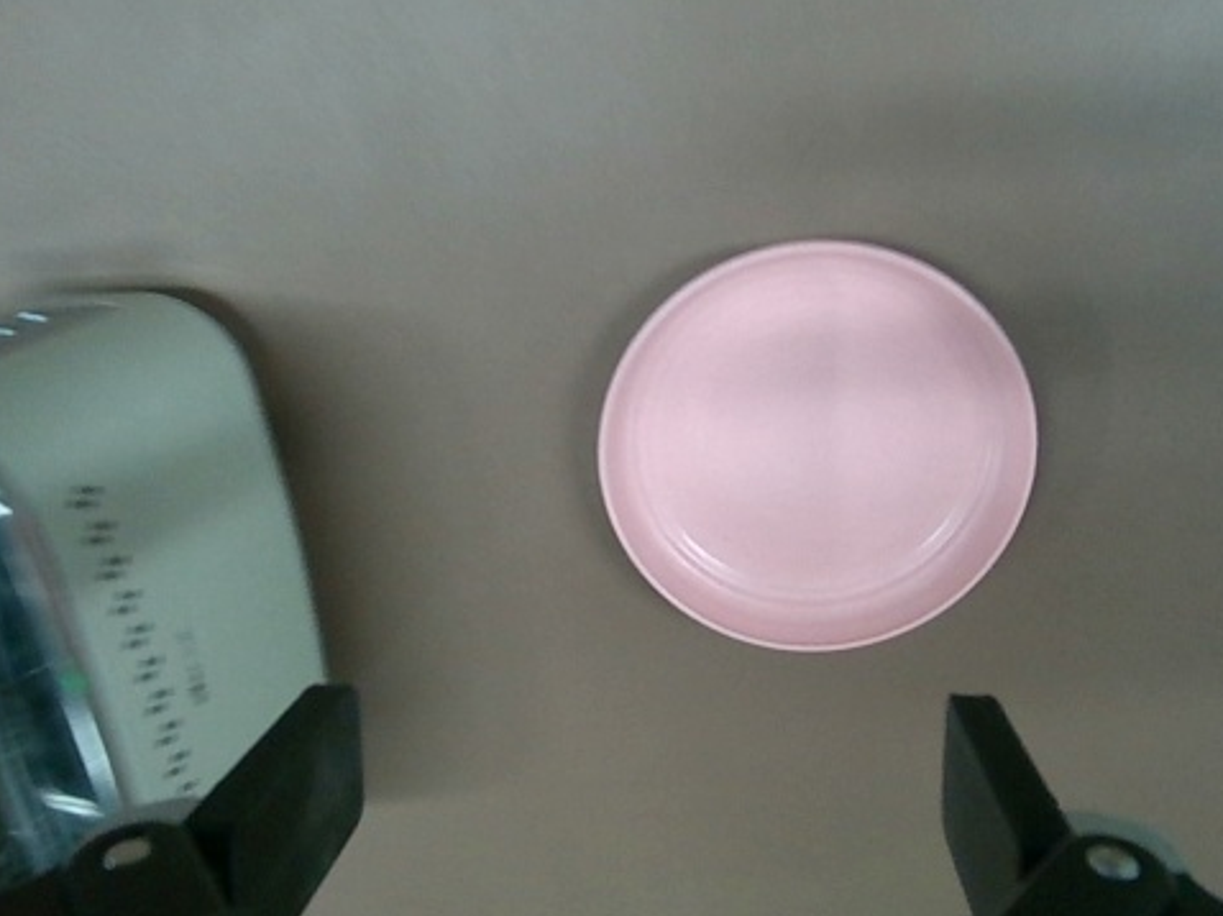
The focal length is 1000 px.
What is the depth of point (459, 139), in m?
0.428
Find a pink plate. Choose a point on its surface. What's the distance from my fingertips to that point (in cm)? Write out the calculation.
Where the fingertips would meet: at (654, 749), depth ~ 16.4 cm
Pink plate: at (820, 438), depth ~ 46.8 cm
Ahead = object depth - fingertip depth = 46.8 - 16.4 = 30.4 cm
Right of the fingertips ~ 5.9 cm
Down from the fingertips ~ -3.2 cm
Total distance = sqrt(ahead**2 + right**2 + down**2) = sqrt(30.4**2 + 5.9**2 + (-3.2)**2) = 31.1 cm
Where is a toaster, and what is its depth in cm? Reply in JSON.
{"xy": [103, 620], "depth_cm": 32.4}
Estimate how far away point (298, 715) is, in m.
0.138
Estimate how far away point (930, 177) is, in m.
0.435
